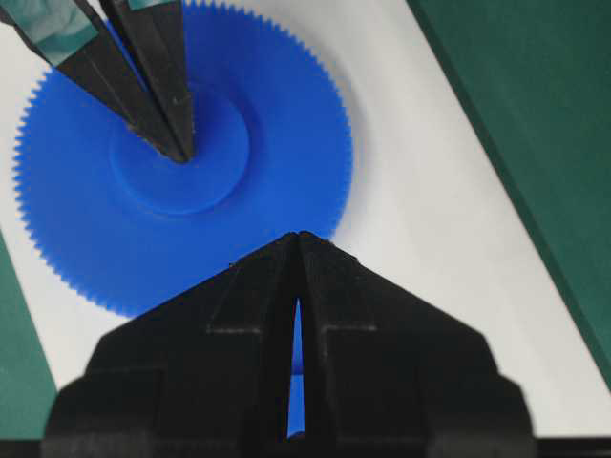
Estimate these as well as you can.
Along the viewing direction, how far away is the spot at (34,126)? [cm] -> The camera sees the spot at (34,126) at a depth of 27.1 cm.
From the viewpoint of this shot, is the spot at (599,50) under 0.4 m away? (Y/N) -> Y.
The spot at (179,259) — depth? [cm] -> Looking through the camera, the spot at (179,259) is about 27.2 cm away.
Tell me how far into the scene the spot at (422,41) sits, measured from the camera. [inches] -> Along the camera's viewing axis, the spot at (422,41) is 12.1 in out.
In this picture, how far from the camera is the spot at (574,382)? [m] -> The spot at (574,382) sits 0.275 m from the camera.
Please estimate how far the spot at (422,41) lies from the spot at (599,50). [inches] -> A string stretched from the spot at (422,41) to the spot at (599,50) would measure 3.5 in.
